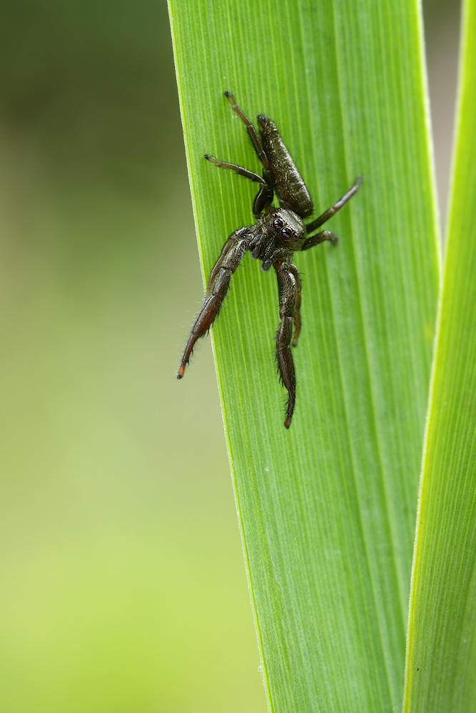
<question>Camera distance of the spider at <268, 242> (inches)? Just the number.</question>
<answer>1.7</answer>
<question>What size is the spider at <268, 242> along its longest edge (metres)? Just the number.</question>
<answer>0.018</answer>
